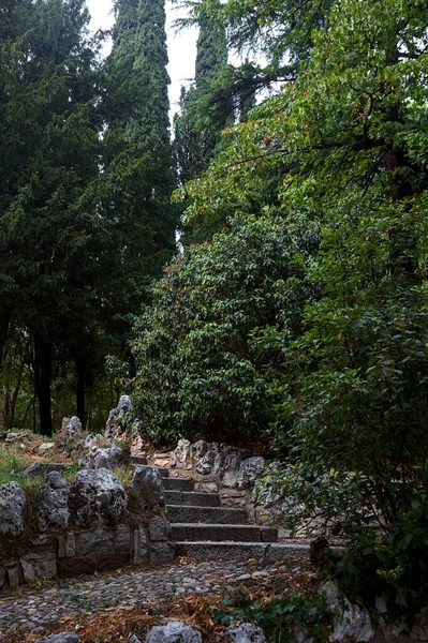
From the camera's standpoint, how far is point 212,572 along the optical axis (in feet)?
13.1

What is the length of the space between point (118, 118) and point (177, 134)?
3.85m

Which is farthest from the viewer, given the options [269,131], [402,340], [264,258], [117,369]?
[117,369]

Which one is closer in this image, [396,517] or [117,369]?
[396,517]

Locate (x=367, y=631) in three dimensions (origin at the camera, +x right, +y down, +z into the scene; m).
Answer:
(0.87, 1.77, 3.03)

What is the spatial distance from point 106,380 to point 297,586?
14999mm

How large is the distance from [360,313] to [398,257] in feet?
3.54

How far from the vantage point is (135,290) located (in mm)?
13836

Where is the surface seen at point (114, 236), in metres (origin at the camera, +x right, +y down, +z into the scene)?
(-2.56, -2.19, 13.64)

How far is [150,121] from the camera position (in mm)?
18828

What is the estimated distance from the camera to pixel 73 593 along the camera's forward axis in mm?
3594

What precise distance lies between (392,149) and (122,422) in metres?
5.81

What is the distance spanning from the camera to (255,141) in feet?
22.6

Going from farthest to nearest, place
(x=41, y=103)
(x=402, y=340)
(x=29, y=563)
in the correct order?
(x=41, y=103) → (x=29, y=563) → (x=402, y=340)

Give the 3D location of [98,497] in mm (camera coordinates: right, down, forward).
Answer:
(-945, 1439, 4340)

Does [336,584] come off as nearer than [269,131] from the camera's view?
Yes

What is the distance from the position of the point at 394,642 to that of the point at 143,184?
1273cm

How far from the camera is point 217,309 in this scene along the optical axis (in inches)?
302

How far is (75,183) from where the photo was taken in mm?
13711

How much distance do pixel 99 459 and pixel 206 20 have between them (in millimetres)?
8885

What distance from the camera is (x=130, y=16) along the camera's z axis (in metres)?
21.1

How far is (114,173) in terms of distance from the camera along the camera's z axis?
44.0ft

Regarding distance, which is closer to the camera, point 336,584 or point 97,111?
point 336,584
